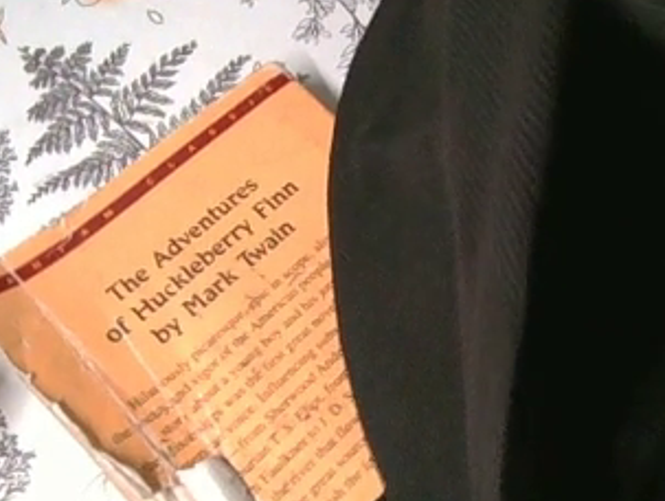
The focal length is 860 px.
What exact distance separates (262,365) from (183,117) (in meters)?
0.091

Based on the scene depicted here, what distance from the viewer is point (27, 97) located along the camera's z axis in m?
0.278

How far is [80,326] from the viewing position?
22.2 cm

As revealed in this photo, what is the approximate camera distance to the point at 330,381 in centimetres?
21.4

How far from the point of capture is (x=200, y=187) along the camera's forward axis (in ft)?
0.774

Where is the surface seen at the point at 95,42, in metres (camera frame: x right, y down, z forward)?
(-0.074, -0.066, 0.282)

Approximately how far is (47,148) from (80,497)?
4.07 inches

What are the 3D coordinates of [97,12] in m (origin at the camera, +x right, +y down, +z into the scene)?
(-0.074, -0.076, 0.286)

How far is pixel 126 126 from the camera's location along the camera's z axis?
0.271 metres

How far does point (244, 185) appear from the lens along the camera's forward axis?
0.772ft

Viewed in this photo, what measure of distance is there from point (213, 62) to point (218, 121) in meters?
0.040

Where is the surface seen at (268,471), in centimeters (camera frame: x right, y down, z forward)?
(-1.4, 5.2, 20.7)

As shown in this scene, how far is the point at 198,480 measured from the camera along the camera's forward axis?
0.209 m

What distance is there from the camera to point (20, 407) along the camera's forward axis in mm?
246

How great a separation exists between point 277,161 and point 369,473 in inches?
3.40

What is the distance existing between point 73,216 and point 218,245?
3.9 centimetres

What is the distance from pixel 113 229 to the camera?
0.234 meters
